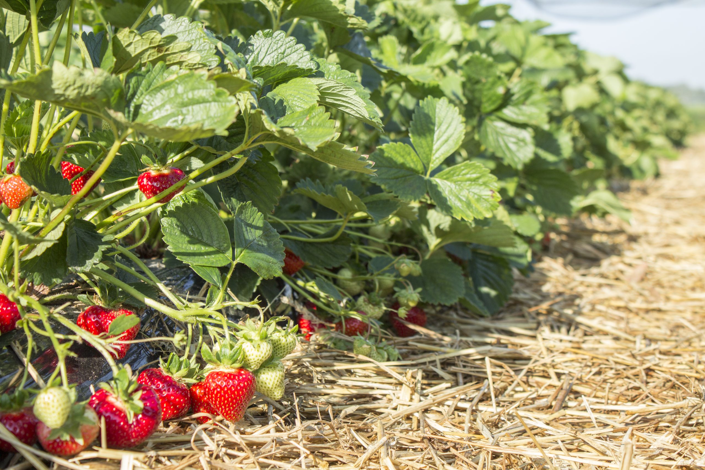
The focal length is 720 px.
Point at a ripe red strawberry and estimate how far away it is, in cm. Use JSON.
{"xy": [228, 380], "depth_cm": 43.3}
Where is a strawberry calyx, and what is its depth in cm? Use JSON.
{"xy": [125, 393], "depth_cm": 39.6}
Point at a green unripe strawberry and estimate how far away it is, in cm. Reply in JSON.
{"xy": [53, 406], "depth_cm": 37.0}
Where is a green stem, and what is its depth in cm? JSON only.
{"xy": [159, 197], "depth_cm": 44.5}
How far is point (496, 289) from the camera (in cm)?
77.8
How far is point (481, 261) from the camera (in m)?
0.78
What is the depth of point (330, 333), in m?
0.61
